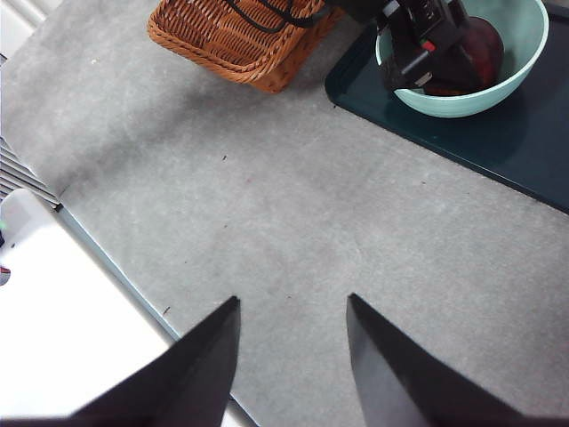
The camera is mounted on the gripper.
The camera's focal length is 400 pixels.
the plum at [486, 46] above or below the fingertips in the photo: above
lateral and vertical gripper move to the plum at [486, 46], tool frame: right: 14.0 centimeters / up: 7.8 centimeters
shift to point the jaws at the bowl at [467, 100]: right: 12.3 centimeters / up: 4.3 centimeters
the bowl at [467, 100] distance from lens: 28.3 centimeters
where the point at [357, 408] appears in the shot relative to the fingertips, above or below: below
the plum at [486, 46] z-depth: 29.0 centimeters
